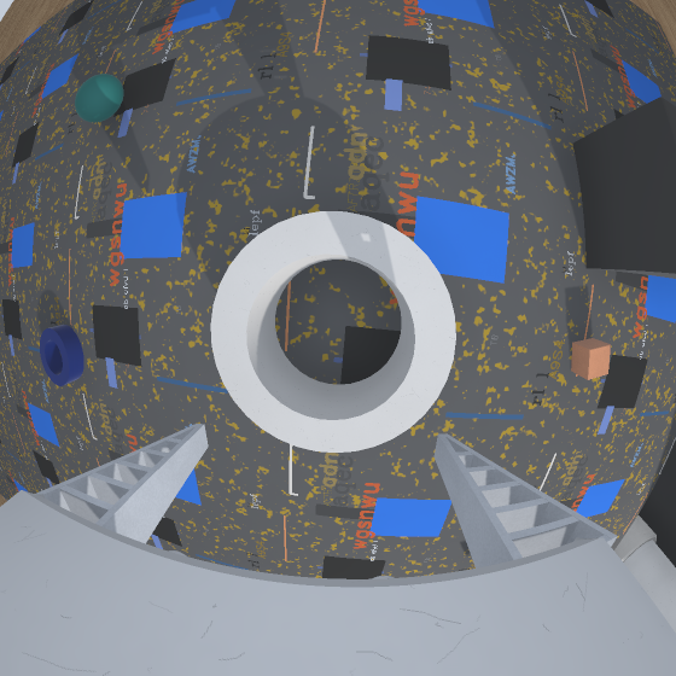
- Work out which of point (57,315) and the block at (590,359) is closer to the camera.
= block at (590,359)
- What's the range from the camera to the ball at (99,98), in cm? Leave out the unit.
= 12.5
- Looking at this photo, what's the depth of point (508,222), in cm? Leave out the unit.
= 15.8
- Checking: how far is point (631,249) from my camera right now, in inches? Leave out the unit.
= 4.3
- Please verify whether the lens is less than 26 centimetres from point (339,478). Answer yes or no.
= Yes
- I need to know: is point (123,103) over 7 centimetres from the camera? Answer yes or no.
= Yes
